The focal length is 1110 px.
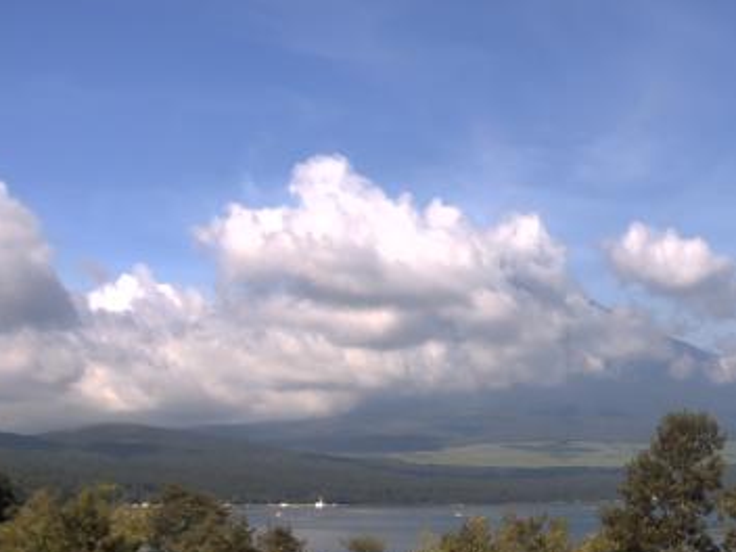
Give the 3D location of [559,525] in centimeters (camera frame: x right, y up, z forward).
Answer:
(890, -1164, 5100)

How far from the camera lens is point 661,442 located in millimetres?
35534

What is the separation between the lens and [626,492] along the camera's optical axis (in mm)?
35377

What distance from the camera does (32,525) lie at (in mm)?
31569

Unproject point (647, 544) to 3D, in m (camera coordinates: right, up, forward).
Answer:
(8.75, -8.44, 34.17)

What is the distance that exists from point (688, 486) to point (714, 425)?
2.88m

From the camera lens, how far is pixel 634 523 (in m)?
34.6

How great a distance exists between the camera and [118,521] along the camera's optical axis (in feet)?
126

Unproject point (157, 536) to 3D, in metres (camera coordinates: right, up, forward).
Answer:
(-12.71, -15.85, 68.28)

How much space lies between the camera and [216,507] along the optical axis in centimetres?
6883

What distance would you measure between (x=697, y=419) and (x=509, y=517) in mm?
18531

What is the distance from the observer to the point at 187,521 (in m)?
68.0

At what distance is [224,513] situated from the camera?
6545 centimetres

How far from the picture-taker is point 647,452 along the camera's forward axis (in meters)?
36.2
